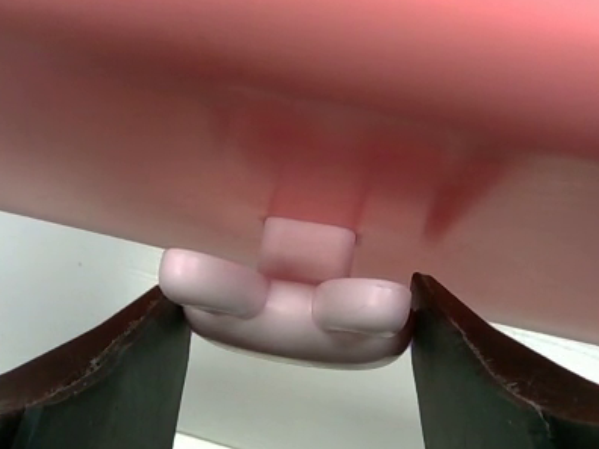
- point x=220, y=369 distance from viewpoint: 49 centimeters
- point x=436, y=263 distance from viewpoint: 15 centimeters
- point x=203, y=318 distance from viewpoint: 13 centimeters
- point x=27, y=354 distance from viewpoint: 51 centimeters
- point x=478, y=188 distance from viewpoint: 10 centimeters
